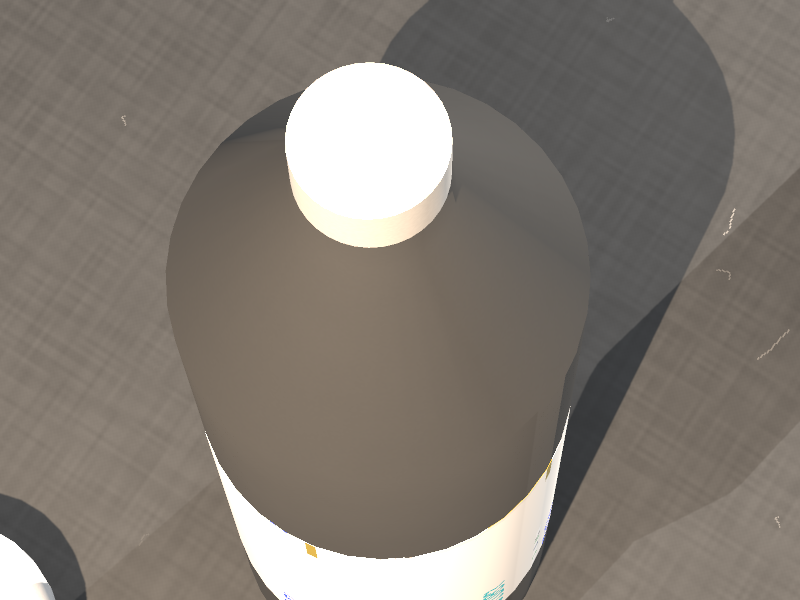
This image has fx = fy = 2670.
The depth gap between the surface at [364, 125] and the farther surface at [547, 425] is 9.2 cm.
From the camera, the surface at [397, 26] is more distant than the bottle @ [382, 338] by 31.0 cm.
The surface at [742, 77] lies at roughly 81.4 cm from the camera.
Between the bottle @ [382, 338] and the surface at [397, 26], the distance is 32.3 cm.
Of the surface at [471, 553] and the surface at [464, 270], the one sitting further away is the surface at [471, 553].
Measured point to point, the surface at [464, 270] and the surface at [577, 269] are 4.5 cm apart.
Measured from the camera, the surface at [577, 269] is 54.7 cm away.
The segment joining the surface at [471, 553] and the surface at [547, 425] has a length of 7.1 cm.
